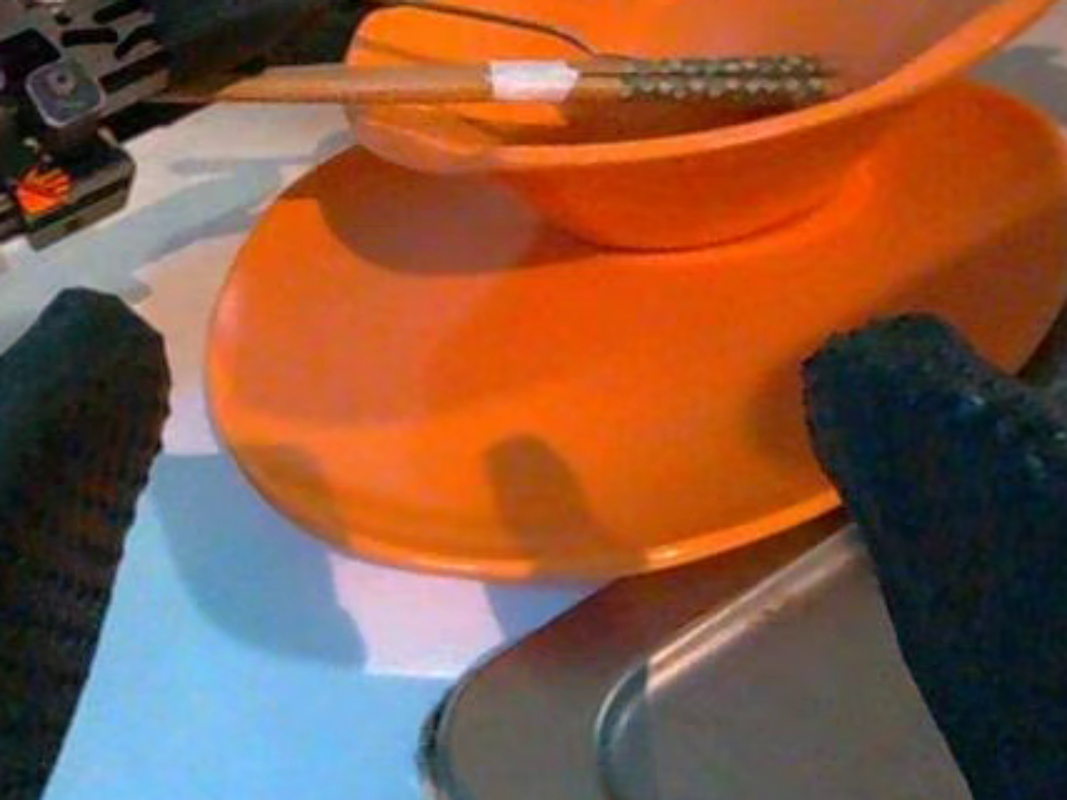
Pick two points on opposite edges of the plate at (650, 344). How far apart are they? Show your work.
True size ≈ 19.4 cm
Opposite edges: (211, 393), (1063, 299)
Apparent size = √((1063 - 211)² + (393 - 299)²) = 857 px
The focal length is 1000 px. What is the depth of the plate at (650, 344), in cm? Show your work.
Depth = focal length · true size / apparent size = 1000 · 19.4 / 857 = 22.6 cm
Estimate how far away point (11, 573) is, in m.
0.069
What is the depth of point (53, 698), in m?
0.075
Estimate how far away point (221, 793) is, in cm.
17.3
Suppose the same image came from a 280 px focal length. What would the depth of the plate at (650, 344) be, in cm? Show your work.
Depth = focal length · true size / apparent size = 280 · 19.4 / 857 = 6.3 cm
